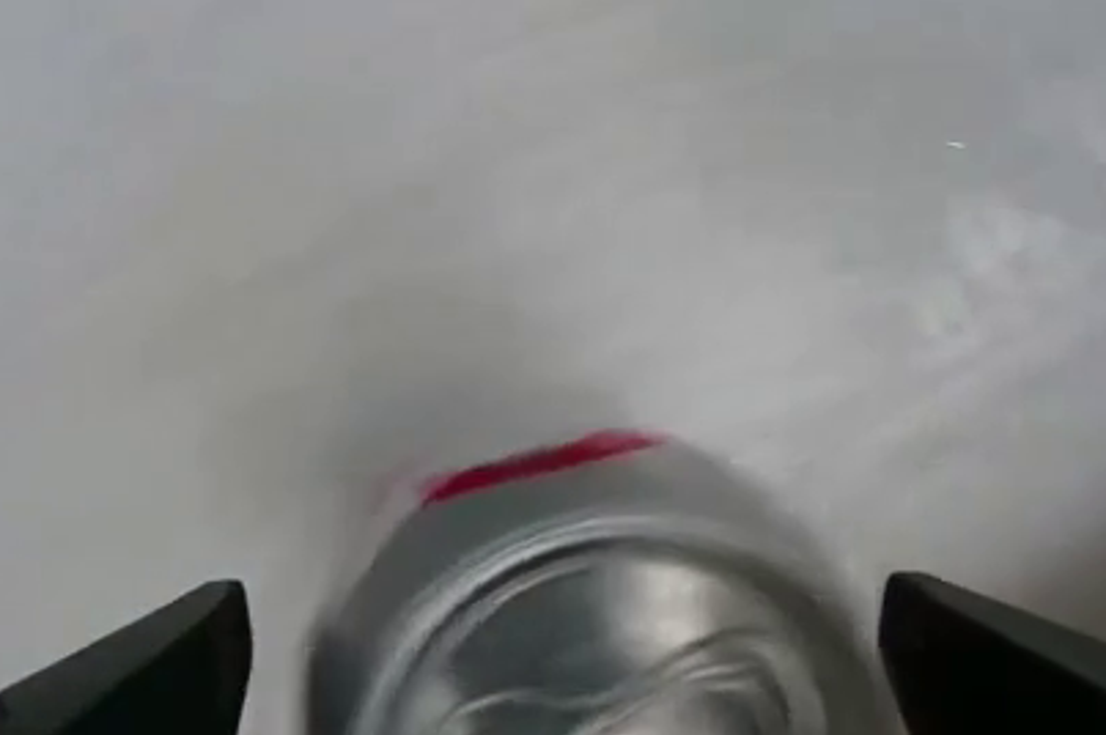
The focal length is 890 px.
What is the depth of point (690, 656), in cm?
8.7
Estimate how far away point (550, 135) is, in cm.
19.4
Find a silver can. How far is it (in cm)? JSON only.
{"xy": [599, 717], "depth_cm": 8.6}
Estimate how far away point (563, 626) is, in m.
0.085
